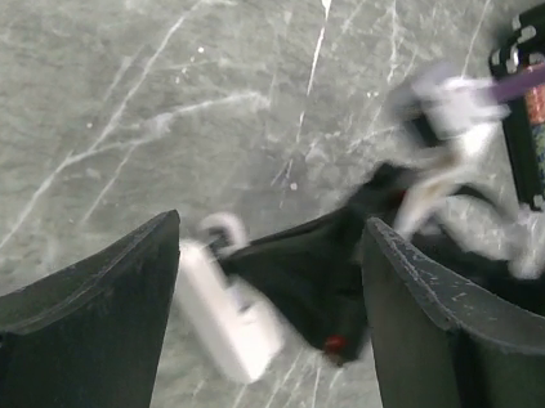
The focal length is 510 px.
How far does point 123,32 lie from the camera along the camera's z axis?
314 mm

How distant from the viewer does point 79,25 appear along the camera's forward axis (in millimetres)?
298

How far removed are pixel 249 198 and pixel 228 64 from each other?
99 mm

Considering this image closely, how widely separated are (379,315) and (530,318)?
46 millimetres

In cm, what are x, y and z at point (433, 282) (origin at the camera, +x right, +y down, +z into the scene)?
(3.0, 1.4, 9.4)

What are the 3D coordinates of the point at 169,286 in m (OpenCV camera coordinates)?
(-0.028, 0.023, 0.142)

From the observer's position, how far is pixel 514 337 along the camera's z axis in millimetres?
64

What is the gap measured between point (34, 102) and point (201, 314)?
0.511 ft

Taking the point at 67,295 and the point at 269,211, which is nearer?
the point at 67,295

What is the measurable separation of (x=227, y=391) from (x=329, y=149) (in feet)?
0.670

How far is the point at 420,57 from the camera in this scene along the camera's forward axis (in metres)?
0.497

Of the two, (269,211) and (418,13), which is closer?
(269,211)

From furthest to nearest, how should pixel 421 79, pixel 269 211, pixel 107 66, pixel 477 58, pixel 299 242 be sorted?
1. pixel 477 58
2. pixel 269 211
3. pixel 107 66
4. pixel 299 242
5. pixel 421 79

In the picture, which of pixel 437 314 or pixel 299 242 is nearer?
pixel 437 314

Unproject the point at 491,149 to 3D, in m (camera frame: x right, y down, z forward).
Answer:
(0.260, -0.064, 0.585)

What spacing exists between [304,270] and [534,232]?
0.495m

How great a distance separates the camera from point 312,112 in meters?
0.413

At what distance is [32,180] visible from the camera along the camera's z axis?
28.8 centimetres

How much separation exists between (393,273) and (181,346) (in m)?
0.274

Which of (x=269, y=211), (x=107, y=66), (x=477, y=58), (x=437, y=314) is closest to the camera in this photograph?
(x=437, y=314)

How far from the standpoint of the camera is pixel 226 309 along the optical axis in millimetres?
304

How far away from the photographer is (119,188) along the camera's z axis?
0.318 m

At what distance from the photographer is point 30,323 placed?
74mm
